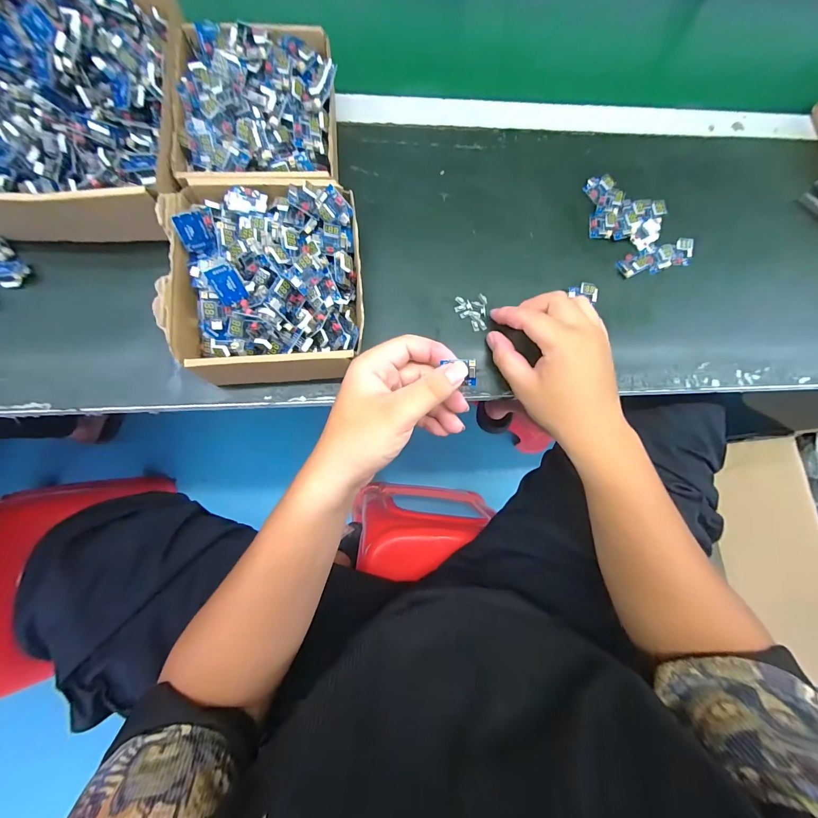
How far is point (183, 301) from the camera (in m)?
0.28
